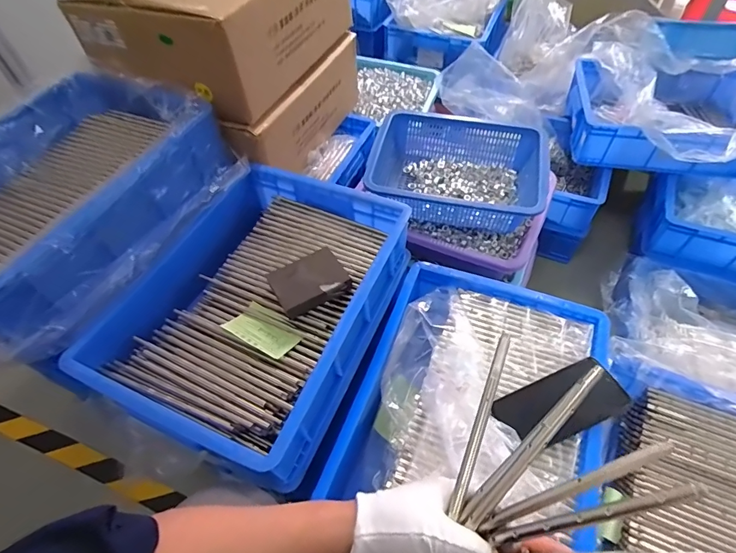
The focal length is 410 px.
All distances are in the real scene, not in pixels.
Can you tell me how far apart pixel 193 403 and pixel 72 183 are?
0.416m

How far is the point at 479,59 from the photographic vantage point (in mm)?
948

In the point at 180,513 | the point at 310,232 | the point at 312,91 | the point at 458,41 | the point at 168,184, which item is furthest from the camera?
the point at 458,41

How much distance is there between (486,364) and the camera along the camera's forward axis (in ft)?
1.929

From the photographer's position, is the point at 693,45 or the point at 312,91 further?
the point at 693,45

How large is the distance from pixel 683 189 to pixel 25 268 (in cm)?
128.1

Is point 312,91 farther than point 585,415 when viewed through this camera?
Yes

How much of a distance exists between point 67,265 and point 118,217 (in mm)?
77

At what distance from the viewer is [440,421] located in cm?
50.1

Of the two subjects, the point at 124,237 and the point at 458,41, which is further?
the point at 458,41

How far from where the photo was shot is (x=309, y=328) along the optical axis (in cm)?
55.3

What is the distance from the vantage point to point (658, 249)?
3.029 ft

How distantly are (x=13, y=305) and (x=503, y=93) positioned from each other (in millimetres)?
1073

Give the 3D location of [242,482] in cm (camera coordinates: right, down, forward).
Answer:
(-16.3, 26.7, 53.4)

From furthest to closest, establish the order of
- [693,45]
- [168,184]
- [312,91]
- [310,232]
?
[693,45] > [312,91] > [310,232] > [168,184]

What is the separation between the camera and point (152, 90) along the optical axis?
2.063ft

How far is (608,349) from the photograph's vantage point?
1.900 feet

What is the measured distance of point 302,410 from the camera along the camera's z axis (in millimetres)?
439

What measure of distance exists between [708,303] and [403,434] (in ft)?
2.675

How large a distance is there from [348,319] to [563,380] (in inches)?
11.97

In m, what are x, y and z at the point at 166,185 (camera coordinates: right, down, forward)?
(-0.277, -0.125, 0.567)

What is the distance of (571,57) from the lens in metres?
1.070

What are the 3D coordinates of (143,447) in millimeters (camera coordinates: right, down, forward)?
(-291, 222, 535)
